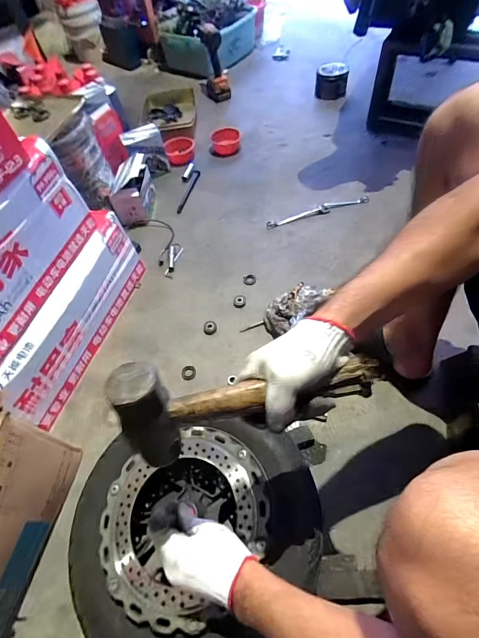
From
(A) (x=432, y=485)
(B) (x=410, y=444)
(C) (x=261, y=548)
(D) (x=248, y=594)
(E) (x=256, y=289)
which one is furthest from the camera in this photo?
(E) (x=256, y=289)

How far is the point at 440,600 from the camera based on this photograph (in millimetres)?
199

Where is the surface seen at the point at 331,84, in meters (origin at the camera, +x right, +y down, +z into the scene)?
(0.409, -1.042, 1.497)

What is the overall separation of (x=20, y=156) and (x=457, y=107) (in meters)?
0.631

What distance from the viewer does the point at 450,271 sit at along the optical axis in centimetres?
33.8

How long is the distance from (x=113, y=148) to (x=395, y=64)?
113.4cm

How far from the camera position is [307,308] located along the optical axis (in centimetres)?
79.0

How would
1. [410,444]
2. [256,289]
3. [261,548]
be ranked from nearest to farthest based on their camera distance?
[261,548] < [410,444] < [256,289]

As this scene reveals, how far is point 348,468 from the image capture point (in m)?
0.615

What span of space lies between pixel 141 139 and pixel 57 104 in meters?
0.254

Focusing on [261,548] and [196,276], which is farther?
[196,276]

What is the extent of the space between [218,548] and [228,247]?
0.757 m

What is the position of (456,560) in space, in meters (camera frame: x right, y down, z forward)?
(0.128, 0.143, 0.197)

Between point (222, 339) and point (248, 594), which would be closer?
point (248, 594)

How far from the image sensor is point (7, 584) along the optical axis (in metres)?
0.507

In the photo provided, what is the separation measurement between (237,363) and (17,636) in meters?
0.585

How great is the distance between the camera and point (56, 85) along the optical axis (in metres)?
1.291

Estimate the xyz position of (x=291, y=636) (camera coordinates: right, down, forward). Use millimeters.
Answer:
(49, 300, 314)

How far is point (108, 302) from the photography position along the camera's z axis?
0.835 meters

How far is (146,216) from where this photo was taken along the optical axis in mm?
1113

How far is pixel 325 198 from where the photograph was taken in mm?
1066

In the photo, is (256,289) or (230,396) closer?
(230,396)

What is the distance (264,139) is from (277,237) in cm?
57.5
